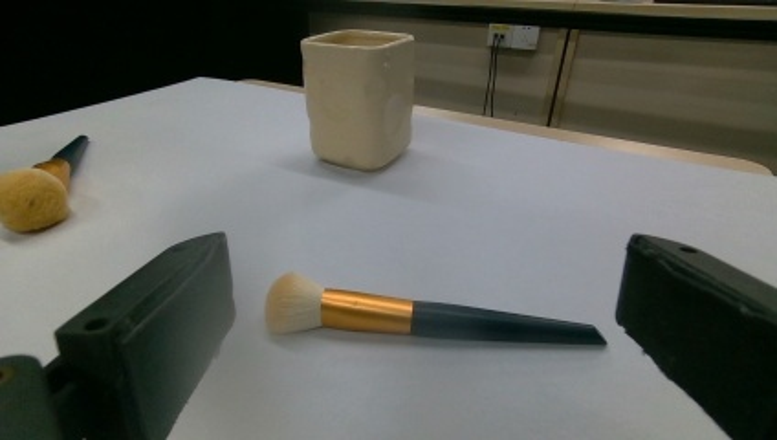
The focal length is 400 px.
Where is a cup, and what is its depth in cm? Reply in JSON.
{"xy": [358, 59], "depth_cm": 30.9}
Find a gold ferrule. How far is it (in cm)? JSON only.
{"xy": [354, 310], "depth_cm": 20.0}
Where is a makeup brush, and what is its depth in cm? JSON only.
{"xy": [33, 187], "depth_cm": 27.5}
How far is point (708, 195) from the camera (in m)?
0.329
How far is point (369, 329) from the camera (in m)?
0.202
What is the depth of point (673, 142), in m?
1.322
